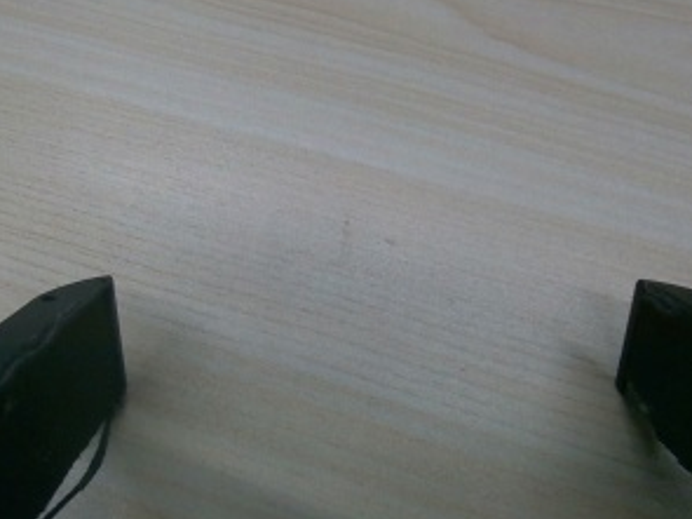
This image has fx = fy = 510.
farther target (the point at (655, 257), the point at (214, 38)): the point at (214, 38)
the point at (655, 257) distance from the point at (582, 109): 42 millimeters
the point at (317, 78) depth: 132 millimeters
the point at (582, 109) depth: 130 millimeters
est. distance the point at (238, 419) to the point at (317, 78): 87 millimeters
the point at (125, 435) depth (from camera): 92 millimeters
